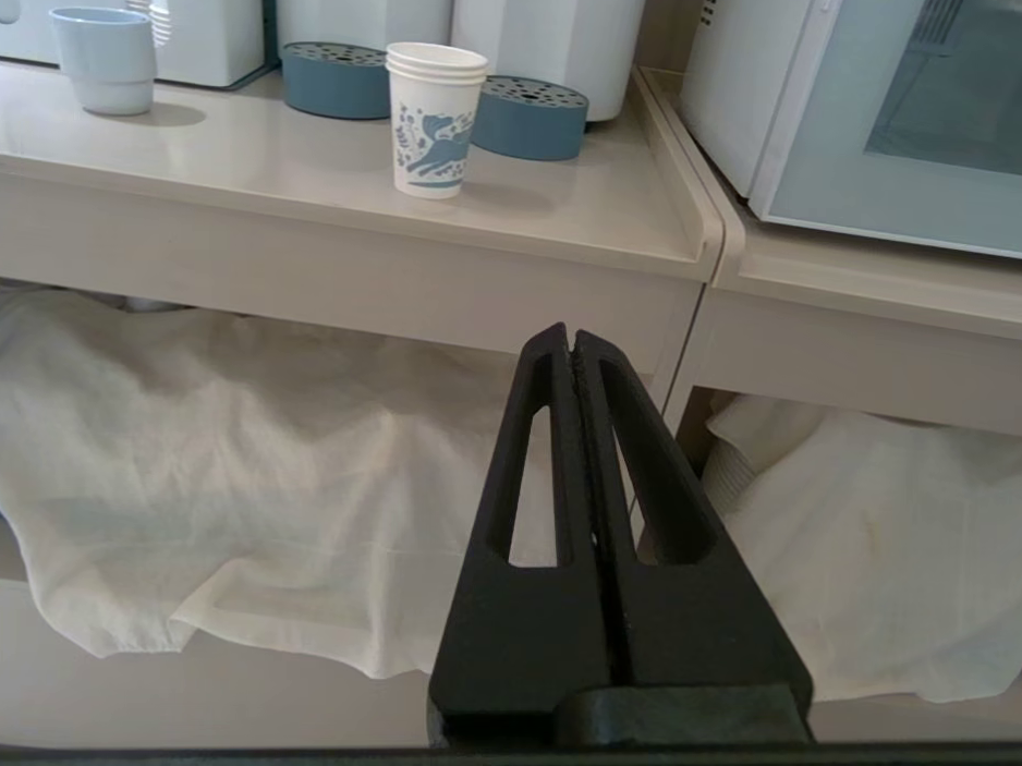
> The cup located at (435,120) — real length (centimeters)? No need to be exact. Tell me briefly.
The longest visible dimension of the cup located at (435,120) is 11 centimetres.
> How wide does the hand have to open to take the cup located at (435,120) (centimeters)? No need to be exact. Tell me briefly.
Width-wise, the cup located at (435,120) comes in at 6 centimetres.
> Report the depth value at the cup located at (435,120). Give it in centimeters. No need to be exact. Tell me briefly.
The cup located at (435,120) sits 51 centimetres from the camera.
